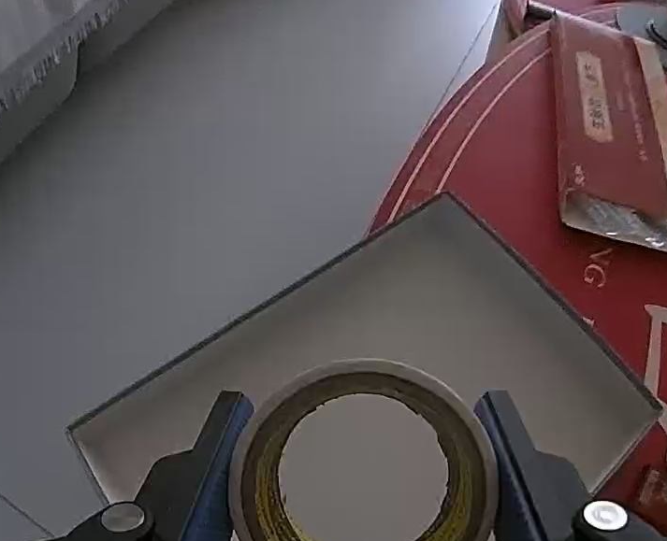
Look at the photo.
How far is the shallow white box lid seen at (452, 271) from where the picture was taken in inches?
14.9 inches.
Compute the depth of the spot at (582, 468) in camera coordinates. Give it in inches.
12.2 inches.
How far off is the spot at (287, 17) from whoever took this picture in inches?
48.9 inches.
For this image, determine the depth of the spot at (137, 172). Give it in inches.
38.3 inches.
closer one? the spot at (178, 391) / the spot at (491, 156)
The spot at (178, 391).
